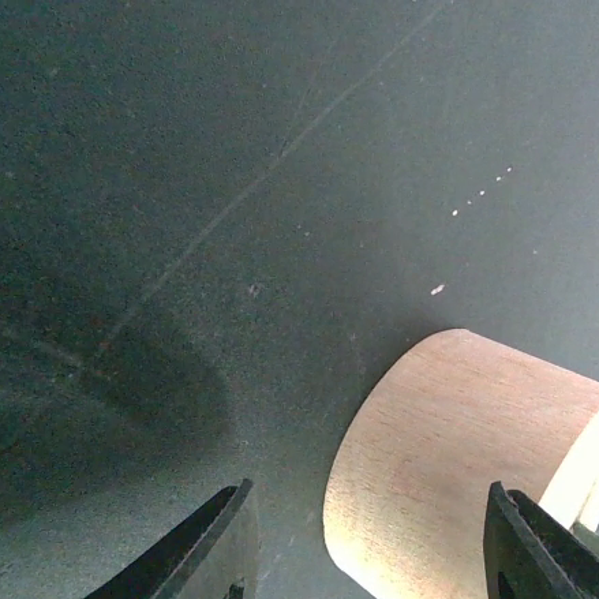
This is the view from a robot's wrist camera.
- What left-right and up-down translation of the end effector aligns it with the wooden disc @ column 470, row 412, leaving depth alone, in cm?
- Right: 2.2 centimetres, up: 0.1 centimetres.
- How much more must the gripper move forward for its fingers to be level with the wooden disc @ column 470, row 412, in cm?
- 3.2 centimetres.
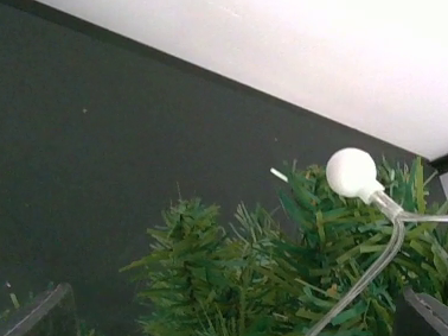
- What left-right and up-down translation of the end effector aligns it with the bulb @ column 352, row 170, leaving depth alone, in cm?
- Right: 3.5 centimetres, up: 0.6 centimetres.
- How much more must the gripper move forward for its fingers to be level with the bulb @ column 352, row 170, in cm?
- 5.5 centimetres.
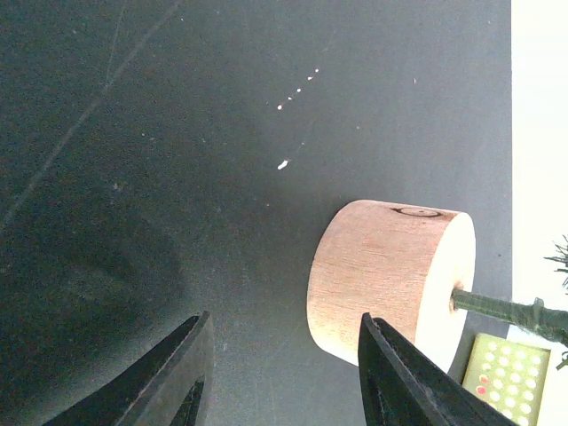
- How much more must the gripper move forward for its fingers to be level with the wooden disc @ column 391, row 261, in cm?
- 4.3 centimetres.
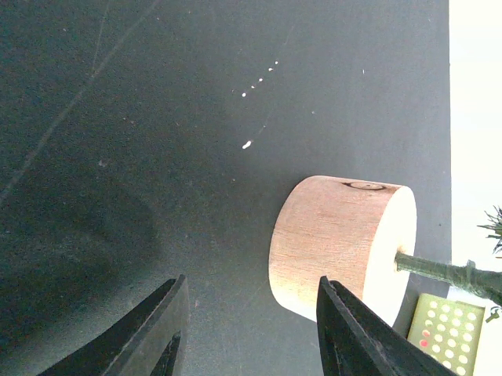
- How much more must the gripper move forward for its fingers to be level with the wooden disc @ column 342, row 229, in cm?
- 4.4 centimetres.
